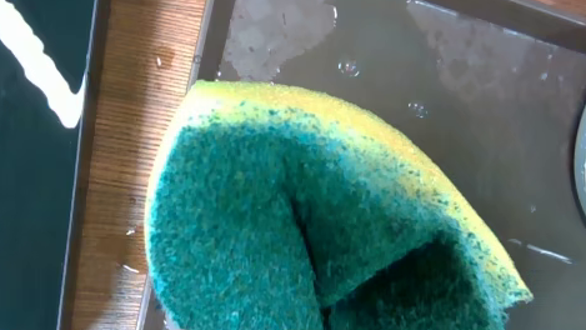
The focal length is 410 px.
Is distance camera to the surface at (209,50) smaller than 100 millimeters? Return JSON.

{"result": false}

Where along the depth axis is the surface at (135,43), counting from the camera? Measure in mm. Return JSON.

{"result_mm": 217}

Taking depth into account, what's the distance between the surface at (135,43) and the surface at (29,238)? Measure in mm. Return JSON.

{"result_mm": 118}

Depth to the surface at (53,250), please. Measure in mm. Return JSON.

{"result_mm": 217}

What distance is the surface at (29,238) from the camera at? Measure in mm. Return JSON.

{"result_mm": 215}

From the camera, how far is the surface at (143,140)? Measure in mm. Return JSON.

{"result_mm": 222}

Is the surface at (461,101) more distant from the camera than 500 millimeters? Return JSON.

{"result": false}

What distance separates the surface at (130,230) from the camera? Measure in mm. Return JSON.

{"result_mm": 225}

